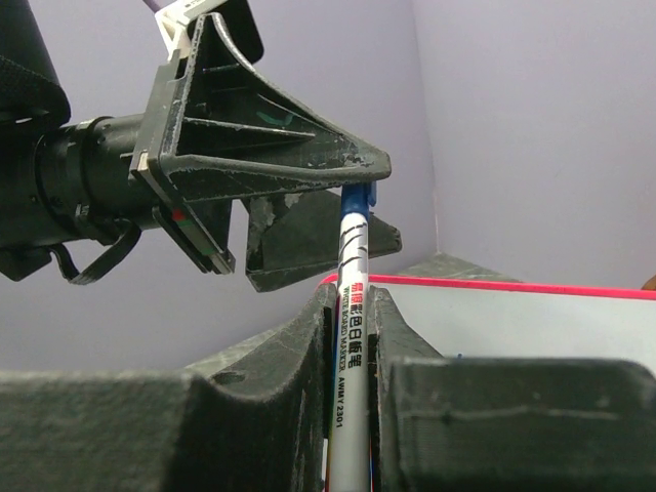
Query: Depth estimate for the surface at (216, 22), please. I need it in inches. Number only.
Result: 8.1
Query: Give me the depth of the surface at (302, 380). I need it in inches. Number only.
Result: 3.1
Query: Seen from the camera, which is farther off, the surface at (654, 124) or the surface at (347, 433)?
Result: surface at (654, 124)
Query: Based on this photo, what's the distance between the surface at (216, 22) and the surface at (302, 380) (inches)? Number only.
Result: 7.3
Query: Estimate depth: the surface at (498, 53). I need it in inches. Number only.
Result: 28.1
